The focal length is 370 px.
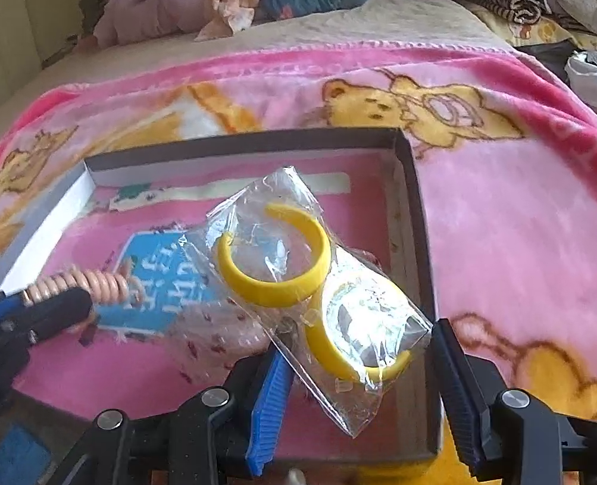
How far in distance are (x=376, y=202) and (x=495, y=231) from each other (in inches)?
3.35

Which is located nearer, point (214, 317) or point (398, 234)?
point (214, 317)

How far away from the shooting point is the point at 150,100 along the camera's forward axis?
48.1cm

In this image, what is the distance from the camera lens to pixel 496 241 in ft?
0.68

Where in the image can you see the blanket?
(577,216)

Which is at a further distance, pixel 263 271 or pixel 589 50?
pixel 589 50

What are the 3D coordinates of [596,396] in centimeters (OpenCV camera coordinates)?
(14.3, 7.9, 12.4)

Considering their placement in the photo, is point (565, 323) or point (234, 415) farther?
point (565, 323)

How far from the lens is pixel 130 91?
1.737 feet

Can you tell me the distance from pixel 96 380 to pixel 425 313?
184 millimetres

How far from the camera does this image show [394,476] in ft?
0.40

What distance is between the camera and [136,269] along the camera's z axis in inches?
9.24

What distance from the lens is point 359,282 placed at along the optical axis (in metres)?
0.11

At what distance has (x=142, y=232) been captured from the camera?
264 mm

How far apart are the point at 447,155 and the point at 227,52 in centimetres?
61.5

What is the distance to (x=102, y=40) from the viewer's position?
1.25 m

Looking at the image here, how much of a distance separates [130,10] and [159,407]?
56.90 inches

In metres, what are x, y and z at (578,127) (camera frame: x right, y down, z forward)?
(0.254, -0.109, 0.253)
